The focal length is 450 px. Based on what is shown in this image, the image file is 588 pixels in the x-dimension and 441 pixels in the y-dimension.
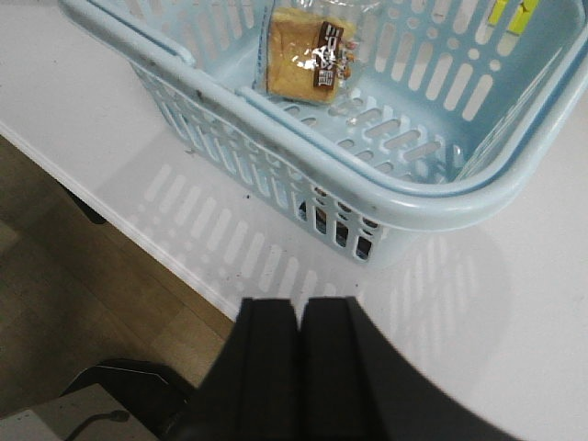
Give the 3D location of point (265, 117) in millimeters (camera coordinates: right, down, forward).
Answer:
(-12, -46, 223)

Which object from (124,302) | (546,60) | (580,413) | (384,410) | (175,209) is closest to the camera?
(384,410)

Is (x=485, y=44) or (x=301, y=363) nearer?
(x=301, y=363)

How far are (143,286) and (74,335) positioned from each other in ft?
0.667

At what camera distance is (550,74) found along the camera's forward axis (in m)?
0.242

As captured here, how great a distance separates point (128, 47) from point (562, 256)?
0.368 m

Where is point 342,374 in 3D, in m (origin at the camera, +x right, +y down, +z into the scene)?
(0.009, 0.030, 0.083)

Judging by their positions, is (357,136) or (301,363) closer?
(301,363)

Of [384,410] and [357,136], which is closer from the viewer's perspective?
[384,410]

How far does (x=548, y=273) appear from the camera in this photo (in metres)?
0.378

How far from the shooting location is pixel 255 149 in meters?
0.306

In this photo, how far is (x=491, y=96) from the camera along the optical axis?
37.2 centimetres

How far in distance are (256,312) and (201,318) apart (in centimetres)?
112.0

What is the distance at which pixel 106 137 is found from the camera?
44.4 cm

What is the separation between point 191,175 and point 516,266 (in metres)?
0.296

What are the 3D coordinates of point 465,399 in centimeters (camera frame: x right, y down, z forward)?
(12.9, 14.0, 33.8)

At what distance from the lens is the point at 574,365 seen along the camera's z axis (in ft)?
1.135

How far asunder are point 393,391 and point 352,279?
30.8 centimetres

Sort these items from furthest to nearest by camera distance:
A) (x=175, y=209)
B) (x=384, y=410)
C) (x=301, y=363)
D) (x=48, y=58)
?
1. (x=48, y=58)
2. (x=175, y=209)
3. (x=301, y=363)
4. (x=384, y=410)

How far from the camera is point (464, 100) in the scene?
0.395m

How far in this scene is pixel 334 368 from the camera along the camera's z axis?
3.36 inches

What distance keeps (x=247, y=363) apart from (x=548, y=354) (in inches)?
13.57

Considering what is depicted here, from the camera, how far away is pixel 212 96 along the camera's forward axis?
23.2cm
